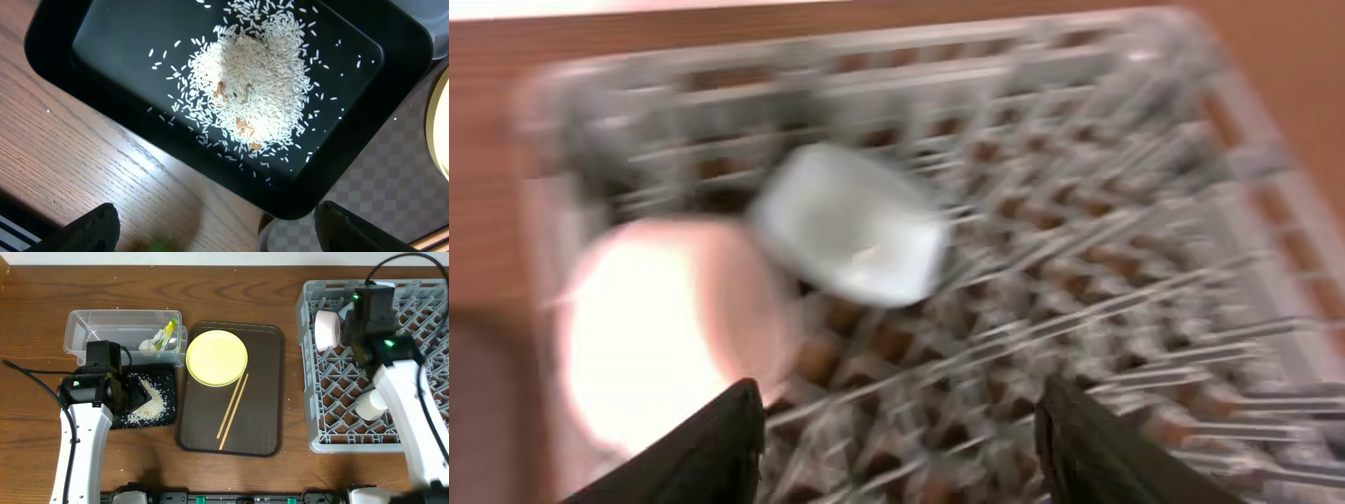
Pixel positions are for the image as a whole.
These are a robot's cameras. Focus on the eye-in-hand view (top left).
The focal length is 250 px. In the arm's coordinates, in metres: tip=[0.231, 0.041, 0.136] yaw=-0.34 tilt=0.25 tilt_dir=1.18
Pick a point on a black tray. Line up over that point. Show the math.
Black tray: pixel (62, 38)
Going straight down, the gripper lands at: (212, 132)
Error right in the image ~ -0.129 m
Error up in the image ~ 0.085 m
Image right, in the arm's axes = (cos(yaw), sin(yaw)) = (cos(-0.34), sin(-0.34)) = (0.943, -0.333)
Image up, in the arm's axes = (-sin(yaw), cos(yaw)) = (0.333, 0.943)
Move = error right * image right + error up * image up = -0.129 * (0.943, -0.333) + 0.085 * (0.333, 0.943) = (-0.093, 0.123) m
Target = tip + move = (0.231, 0.041) + (-0.093, 0.123) = (0.138, 0.164) m
Distance to move = sqrt((-0.093)**2 + 0.123**2) = 0.154 m
Already lined up (within 0.02 m)? 0.154 >= 0.02, so no
